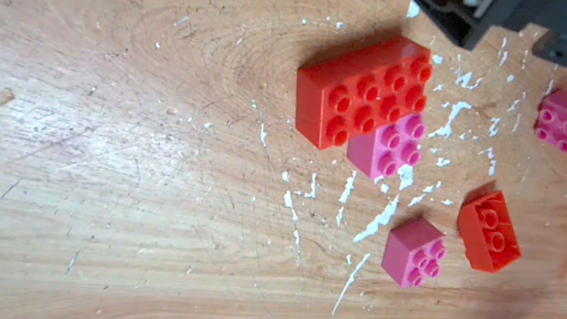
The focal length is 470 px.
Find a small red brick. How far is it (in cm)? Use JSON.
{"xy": [490, 231], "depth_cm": 34.3}
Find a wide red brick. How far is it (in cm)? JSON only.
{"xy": [362, 97], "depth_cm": 20.7}
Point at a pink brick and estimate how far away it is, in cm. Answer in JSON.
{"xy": [387, 143], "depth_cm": 22.9}
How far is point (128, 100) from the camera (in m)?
0.18
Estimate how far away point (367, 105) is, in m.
0.21
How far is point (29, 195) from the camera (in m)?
0.18
